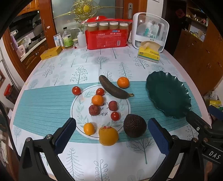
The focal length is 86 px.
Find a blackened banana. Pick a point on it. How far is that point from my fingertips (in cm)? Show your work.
Where the fingertips would meet: at (110, 116), depth ≈ 13.1 cm
Blackened banana: at (114, 89), depth ≈ 28.7 cm
Ahead = object depth - fingertip depth = 28.7 - 13.1 = 15.6 cm
Right of the fingertips ≈ 1.2 cm
Down from the fingertips ≈ -5.2 cm
Total distance = √(ahead² + right² + down²) = √(15.6² + 1.2² + (-5.2)²) = 16.5 cm
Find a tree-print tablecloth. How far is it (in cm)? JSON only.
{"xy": [111, 58], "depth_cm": 45.6}
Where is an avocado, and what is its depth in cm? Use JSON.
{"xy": [134, 125], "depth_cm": 19.1}
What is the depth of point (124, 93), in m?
0.285
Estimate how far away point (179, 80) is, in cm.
37.3
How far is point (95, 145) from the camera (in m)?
0.209
